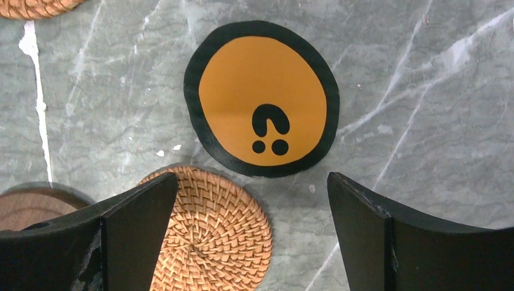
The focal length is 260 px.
**Question:** Quick check: width of the black-and-orange coaster @ (261, 91)?
**Answer:** Close to 8.6 cm.

**Question:** From the black-and-orange coaster @ (261, 91), how far is the tan woven coaster @ (214, 256)?
**Answer:** roughly 10.8 cm

